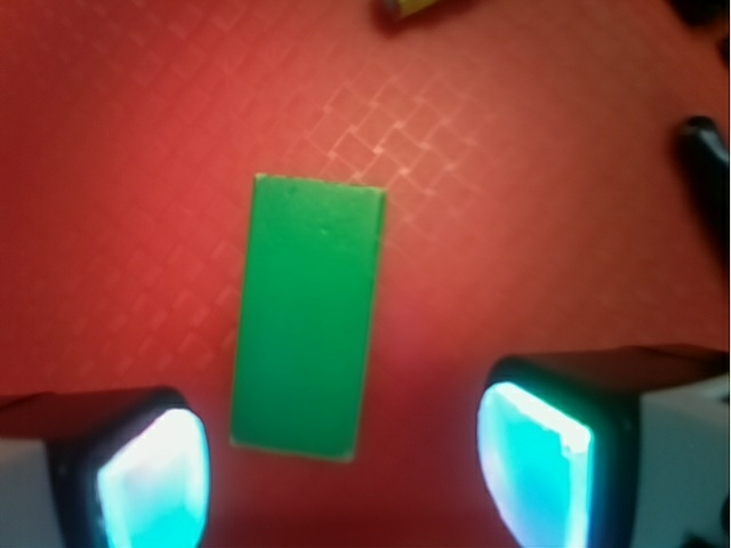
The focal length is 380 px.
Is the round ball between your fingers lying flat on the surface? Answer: It isn't a ball; the thing between my fingers is a rectangular block.
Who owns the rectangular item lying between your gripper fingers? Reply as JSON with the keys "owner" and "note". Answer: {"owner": null, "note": "The photo can't show who owns it."}
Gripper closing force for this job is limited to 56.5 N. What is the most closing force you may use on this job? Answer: 56.5 N
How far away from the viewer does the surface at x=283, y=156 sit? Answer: Approximately 95 mm
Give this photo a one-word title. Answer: Block
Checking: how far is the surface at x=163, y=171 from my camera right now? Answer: Approximately 96 mm
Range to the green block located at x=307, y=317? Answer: Approximately 84 mm
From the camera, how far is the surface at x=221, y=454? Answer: Approximately 98 mm
